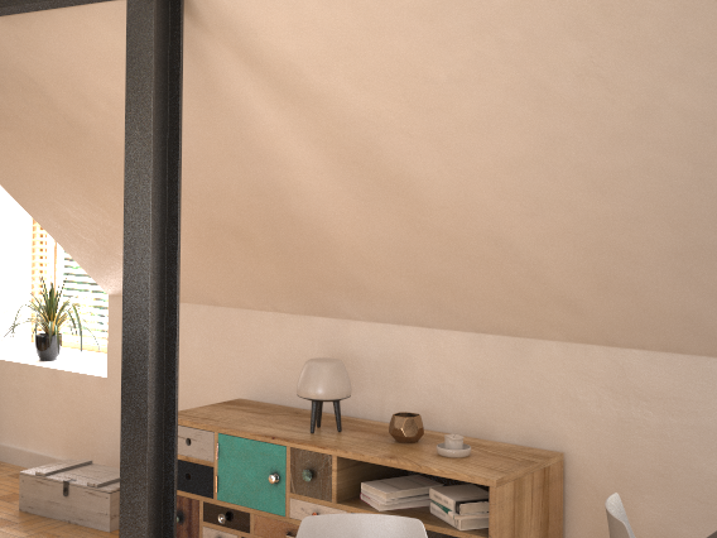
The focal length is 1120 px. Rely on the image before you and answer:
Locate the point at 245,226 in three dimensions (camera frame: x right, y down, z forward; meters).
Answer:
(-0.50, -0.19, 4.94)

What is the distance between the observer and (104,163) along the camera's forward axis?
4.97m

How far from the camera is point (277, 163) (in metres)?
4.39

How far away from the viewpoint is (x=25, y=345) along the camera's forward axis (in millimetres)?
7473

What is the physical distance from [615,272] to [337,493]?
1.46 metres

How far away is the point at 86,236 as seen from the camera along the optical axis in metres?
5.72

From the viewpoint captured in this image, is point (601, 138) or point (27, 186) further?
point (27, 186)

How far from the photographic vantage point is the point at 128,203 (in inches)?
145

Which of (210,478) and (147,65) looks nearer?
(147,65)

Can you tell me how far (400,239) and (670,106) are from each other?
4.83 ft

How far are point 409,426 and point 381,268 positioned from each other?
665 mm

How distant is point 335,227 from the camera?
182 inches

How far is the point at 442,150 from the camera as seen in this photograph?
3891 mm

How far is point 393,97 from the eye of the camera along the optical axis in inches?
148

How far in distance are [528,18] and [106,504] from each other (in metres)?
3.46

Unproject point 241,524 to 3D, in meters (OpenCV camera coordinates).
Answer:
(-0.51, 1.11, 4.95)

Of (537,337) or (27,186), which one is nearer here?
(537,337)

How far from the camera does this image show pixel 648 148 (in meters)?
3.46

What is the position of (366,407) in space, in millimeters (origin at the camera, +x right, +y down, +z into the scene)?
(36, 637, 5258)

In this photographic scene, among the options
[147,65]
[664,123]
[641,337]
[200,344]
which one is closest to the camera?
[664,123]

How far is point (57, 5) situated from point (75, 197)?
1.56 metres

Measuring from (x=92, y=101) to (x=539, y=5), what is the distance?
7.06 feet

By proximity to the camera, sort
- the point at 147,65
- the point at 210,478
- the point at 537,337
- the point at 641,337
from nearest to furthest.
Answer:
the point at 147,65 → the point at 641,337 → the point at 537,337 → the point at 210,478
